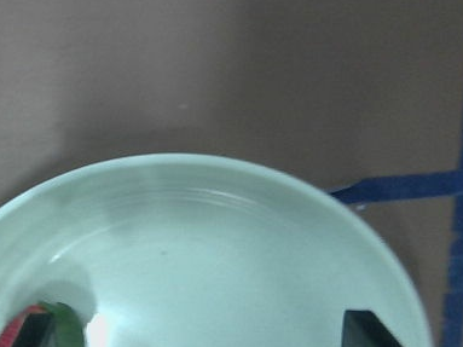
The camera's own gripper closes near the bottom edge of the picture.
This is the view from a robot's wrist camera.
Say whether the plate seen at x=212, y=272 is less than 30 mm from the pincer tips. Yes or no?

No.

